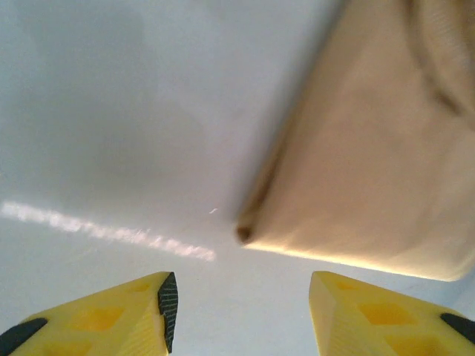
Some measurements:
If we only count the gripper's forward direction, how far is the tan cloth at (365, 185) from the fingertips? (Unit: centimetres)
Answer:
Around 7.4 cm
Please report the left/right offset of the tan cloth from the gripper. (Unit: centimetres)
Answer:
Right 6.8 cm
